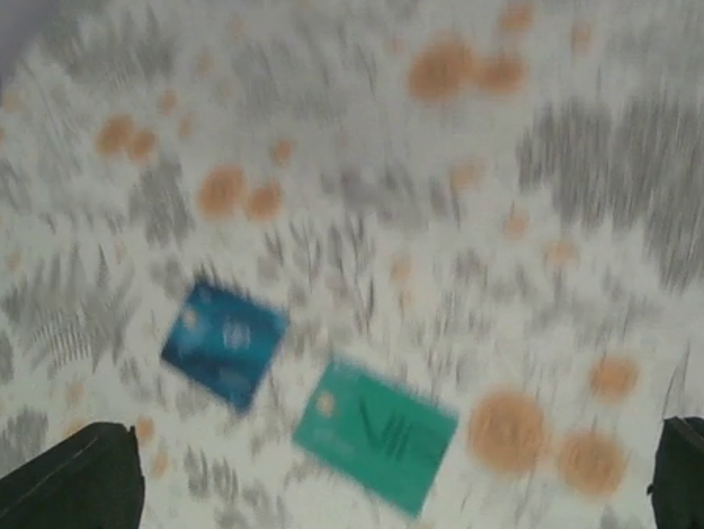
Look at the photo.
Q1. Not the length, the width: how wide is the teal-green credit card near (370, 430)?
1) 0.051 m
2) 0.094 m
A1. 1

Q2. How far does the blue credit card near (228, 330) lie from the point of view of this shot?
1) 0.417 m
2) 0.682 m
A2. 1

